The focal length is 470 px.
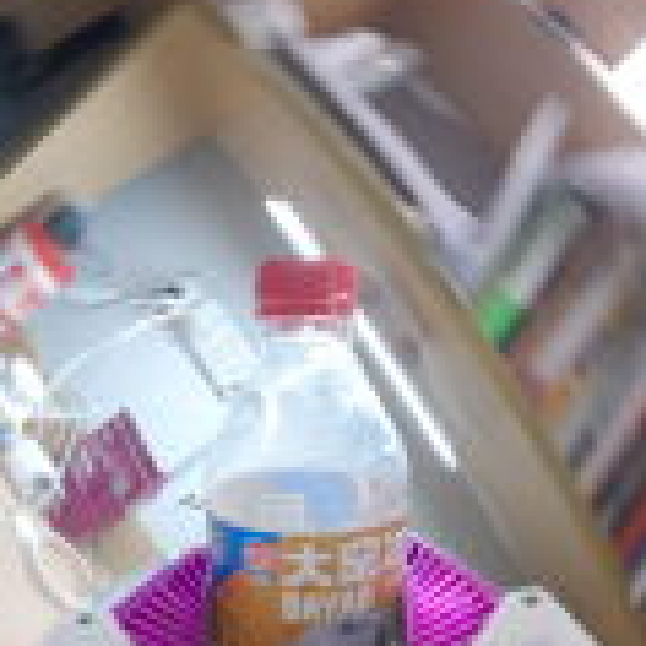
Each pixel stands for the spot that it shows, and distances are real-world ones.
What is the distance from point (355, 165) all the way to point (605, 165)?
293 mm

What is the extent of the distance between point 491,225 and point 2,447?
578mm

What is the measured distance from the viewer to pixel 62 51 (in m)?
0.692

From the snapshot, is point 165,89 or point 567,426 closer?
point 567,426

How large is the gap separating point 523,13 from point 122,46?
0.693 meters

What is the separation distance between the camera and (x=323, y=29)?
1.894ft

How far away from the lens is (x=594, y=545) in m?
0.349

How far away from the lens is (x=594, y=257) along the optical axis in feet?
1.438

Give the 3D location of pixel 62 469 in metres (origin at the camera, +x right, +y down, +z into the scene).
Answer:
(-0.311, 0.172, 0.485)

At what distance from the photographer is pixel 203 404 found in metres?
0.675

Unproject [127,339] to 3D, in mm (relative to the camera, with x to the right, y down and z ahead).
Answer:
(-288, 21, 659)

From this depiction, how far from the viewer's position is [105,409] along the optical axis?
0.627 meters

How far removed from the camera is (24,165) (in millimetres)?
450

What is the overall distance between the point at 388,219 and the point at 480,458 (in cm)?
29.8

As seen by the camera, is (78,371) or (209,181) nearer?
(78,371)

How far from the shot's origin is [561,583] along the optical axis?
0.479m

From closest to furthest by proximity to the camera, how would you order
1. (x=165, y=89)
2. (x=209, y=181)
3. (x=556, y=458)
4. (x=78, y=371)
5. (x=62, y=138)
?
(x=556, y=458) < (x=62, y=138) < (x=165, y=89) < (x=78, y=371) < (x=209, y=181)
